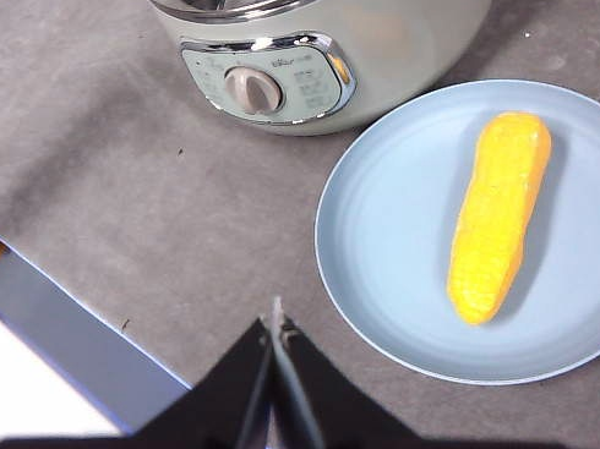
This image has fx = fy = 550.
Question: How big is the yellow-orange corn at [500, 217] along its longest side? Round it. Tell me briefly.
Answer: 5 in end to end.

Question: Say which is more distant from the camera: the light-blue plate at [387, 239] or the yellow-orange corn at [500, 217]. Answer in a sentence.
Answer: That's the light-blue plate.

Question: For this image, determine the depth of the sage-green steamer at [412, 42]. Round it. Answer in a sentence.
Answer: I'd say 14 in.

